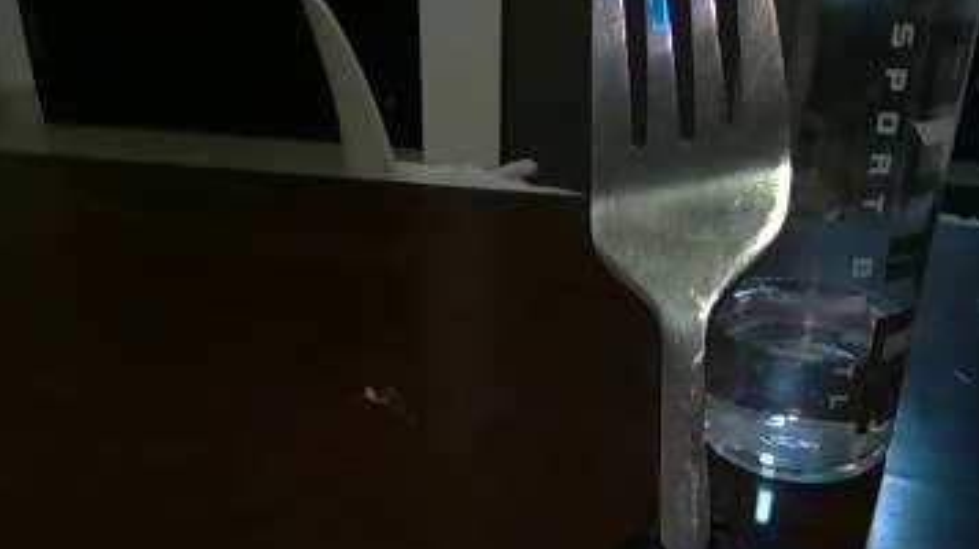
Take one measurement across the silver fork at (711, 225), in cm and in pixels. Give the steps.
Real span ~ 2.1 cm
Opposite edges: (590, 225), (780, 225)
Span in pixels = 780 - 590 = 190 px
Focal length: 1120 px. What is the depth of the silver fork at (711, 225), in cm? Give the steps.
Depth = focal length * real span / span in pixels = 1120 * 2.1 / 190 = 12.4 cm
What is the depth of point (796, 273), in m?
0.358
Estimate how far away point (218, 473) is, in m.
0.384
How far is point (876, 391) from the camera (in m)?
0.372
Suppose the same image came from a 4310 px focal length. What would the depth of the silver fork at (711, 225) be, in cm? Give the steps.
Depth = focal length * real span / span in pixels = 4310 * 2.1 / 190 = 47.6 cm
